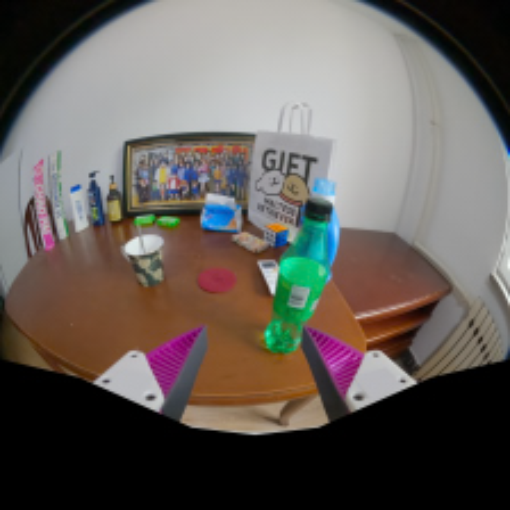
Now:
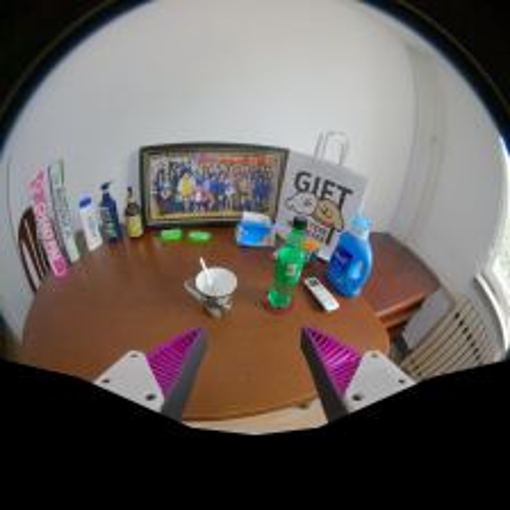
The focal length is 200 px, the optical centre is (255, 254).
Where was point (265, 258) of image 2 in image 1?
[226, 241]
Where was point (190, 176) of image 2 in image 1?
[166, 165]
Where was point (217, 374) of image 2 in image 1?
[119, 336]
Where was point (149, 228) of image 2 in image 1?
[128, 215]
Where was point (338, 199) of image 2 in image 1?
[303, 171]
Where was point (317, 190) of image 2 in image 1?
[283, 166]
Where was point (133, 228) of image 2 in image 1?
[112, 213]
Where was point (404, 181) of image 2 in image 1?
[407, 173]
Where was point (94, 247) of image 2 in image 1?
[80, 228]
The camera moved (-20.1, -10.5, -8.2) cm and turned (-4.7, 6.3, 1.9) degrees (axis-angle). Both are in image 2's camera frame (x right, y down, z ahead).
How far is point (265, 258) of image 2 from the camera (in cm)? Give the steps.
Match in image 1: (226, 241)
Lens distortion: small
Without the rotation = (226, 241) rotated by (4.7, -6.3, -1.9) degrees = (202, 225)
Shift in x = 202 - 265 = -63 px
Pixels from centre = 202 - 255 = -53 px
Depth = (focal length * move right - pixels from centre * move ahead) / shift = (200 * (-20.1) - (-53) * (-8.2)) / (-63) = (-4020 - 434.6) / (-63) = -4454.6 / (-63) = 70.7 cm
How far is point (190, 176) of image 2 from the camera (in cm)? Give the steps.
Match in image 1: (166, 165)
Lens distortion: too large to triangulate
Depth ≈ 72.4 cm
